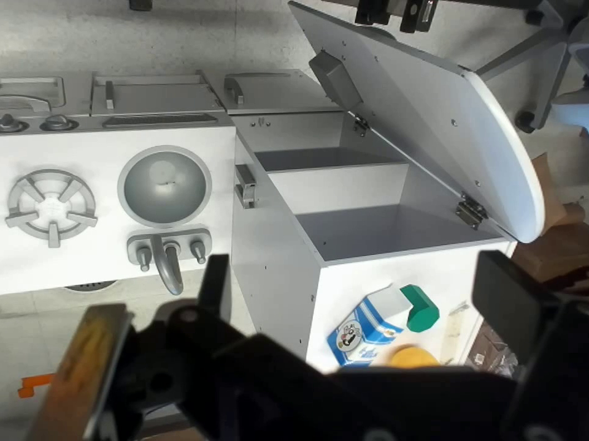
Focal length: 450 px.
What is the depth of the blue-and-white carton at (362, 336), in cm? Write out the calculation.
Physical size ≈ 10.9 cm
Edges: (339, 361), (402, 294)
Size in the image = √((402 − 339)² + (361 − 294)²) = 92 px
Depth = focal length × physical size / size in the image = 450 × 10.9 / 92 = 53.3 cm
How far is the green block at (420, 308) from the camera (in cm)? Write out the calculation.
Physical size ≈ 5.1 cm
Edges: (416, 286), (425, 330)
Size in the image = √((425 − 416)² + (330 − 286)²) = 45 px
Depth = focal length × physical size / size in the image = 450 × 5.1 / 45 = 51.0 cm
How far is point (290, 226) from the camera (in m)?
0.552
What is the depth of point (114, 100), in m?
0.853
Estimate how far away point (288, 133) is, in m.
0.918
